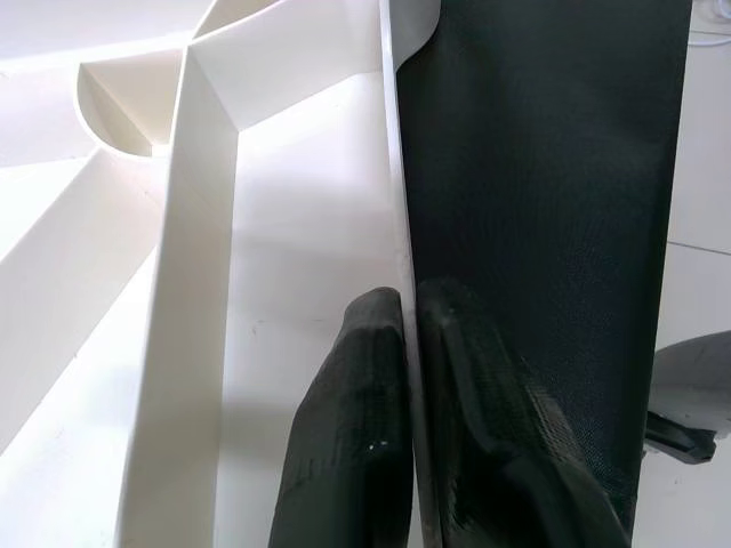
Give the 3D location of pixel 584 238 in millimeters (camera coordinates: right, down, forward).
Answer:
(49, -8, 107)

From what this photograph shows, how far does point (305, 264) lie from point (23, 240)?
2.81 inches

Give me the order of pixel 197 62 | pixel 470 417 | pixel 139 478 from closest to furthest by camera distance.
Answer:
pixel 470 417 < pixel 139 478 < pixel 197 62

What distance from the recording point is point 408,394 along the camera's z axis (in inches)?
2.73

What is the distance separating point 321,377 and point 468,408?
0.028m

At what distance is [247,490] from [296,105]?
0.118 metres

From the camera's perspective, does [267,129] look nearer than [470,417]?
No

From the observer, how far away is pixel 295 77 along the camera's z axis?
148 mm

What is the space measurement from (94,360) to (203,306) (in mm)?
46

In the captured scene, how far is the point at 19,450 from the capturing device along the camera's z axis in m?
0.117

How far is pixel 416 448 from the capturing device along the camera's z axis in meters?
0.071

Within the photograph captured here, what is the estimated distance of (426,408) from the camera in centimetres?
7.5

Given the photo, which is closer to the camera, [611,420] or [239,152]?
[611,420]

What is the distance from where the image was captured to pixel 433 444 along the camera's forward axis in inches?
2.79

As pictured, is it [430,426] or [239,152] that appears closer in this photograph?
[430,426]

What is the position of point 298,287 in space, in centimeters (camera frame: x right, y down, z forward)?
(-1.6, 0.3, 10.6)

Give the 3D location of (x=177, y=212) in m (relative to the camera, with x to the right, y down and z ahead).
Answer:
(-0.049, -0.016, 0.117)

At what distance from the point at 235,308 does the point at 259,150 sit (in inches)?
2.54

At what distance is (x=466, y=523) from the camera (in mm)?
54

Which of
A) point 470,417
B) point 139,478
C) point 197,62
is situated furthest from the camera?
point 197,62

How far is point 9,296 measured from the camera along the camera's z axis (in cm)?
10.9

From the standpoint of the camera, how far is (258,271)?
0.369 feet

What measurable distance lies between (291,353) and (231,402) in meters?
0.021
